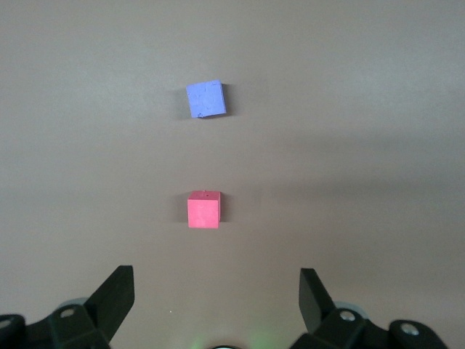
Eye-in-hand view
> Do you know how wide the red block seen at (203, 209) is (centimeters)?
6.4 cm.
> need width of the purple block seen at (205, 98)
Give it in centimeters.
6.4 cm.
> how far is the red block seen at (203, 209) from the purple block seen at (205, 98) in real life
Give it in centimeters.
21.1 cm.
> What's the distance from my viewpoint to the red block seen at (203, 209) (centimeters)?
55.4 cm.
